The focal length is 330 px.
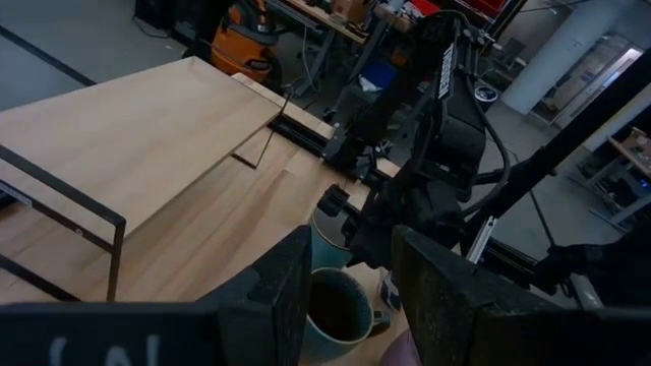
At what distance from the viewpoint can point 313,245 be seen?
488mm

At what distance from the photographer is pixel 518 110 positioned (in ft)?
17.015

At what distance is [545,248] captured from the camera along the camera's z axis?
112.96 inches

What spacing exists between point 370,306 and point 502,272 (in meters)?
0.577

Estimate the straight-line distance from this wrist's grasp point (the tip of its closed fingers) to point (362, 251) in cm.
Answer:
31.7

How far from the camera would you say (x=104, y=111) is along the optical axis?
410mm

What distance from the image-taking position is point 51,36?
207.3 centimetres

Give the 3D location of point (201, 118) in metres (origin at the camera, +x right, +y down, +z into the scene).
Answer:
(-0.188, -0.101, 0.491)

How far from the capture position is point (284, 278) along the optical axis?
0.228 feet

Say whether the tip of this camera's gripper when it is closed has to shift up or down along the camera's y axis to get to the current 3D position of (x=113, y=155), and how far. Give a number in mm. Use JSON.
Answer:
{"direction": "up", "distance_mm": 54}

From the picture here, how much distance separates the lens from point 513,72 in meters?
4.891

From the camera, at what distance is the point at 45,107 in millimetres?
373

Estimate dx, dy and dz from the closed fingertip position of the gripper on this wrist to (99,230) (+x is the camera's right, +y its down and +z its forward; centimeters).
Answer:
(-22.1, 2.2, 19.2)

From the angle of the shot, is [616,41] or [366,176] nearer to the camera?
[366,176]

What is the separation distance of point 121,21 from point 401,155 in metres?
2.547

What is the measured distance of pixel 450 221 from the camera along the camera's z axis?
341 mm

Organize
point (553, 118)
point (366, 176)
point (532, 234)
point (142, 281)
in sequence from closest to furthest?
point (142, 281), point (366, 176), point (532, 234), point (553, 118)

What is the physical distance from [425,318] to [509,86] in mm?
5847

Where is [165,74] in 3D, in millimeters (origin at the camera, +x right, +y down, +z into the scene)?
(-263, -180, 529)

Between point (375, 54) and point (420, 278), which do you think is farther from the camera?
point (375, 54)

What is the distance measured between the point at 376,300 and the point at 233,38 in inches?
94.19

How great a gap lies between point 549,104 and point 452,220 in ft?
19.305

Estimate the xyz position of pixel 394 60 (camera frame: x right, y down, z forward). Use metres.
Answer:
(0.550, -1.040, 2.721)

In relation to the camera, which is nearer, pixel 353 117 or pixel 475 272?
pixel 475 272

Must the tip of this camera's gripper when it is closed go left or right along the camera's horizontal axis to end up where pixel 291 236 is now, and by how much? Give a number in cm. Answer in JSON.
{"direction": "left", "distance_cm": 2.1}

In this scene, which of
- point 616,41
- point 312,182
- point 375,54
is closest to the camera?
point 312,182

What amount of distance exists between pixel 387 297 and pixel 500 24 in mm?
4072
